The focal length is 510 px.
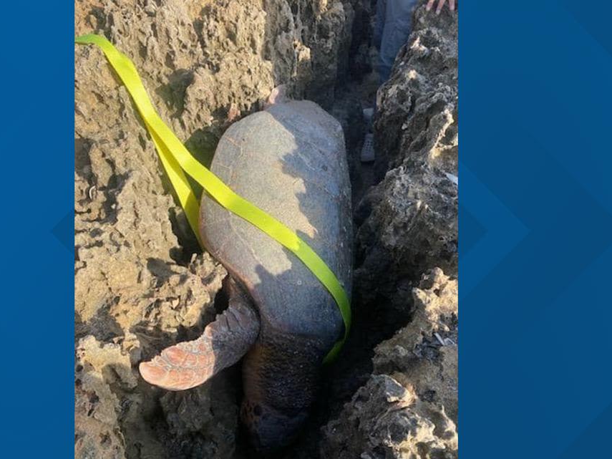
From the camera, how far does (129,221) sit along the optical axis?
2211mm

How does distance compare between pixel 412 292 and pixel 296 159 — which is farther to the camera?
pixel 296 159

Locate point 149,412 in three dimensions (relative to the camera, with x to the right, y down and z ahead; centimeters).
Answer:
(-67, 79, 212)

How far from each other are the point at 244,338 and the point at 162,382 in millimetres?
538

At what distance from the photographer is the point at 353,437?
2.01m

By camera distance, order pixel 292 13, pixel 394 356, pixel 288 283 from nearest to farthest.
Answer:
pixel 394 356
pixel 288 283
pixel 292 13

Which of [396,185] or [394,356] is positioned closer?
[394,356]

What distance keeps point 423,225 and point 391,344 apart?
0.63 metres

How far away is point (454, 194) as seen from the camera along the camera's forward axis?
8.51 ft

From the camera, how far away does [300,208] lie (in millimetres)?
2644

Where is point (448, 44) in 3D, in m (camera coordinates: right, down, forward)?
(0.95, -1.24, 3.48)

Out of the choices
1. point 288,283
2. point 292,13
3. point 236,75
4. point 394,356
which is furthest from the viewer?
point 292,13

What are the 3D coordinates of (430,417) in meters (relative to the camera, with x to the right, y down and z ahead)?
(0.43, 0.65, 1.79)

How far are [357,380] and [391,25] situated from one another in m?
3.08

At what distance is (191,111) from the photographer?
291 centimetres

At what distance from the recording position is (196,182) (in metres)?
2.87

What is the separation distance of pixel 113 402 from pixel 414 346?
1200mm

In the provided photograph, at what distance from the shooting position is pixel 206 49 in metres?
3.06

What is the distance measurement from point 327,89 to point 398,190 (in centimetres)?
188

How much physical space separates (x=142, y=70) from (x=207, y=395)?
180 centimetres

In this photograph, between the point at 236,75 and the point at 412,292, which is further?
the point at 236,75

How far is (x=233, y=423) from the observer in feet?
8.52

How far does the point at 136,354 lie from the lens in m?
1.97
